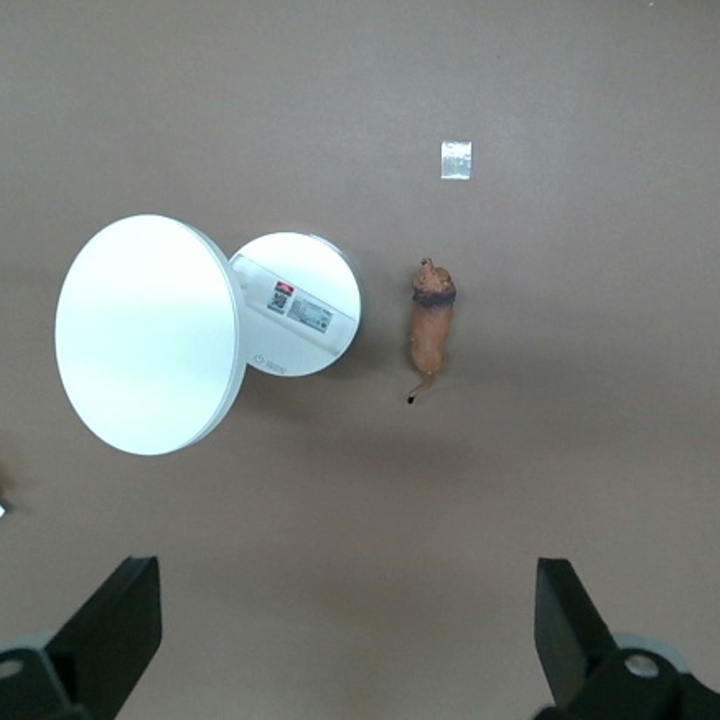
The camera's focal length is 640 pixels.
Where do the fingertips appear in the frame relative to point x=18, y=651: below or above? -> above
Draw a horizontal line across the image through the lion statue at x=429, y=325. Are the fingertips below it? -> yes
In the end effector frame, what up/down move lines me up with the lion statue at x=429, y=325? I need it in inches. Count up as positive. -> 1.5
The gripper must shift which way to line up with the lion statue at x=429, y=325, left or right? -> right
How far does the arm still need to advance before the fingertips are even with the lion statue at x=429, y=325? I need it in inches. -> 13.1
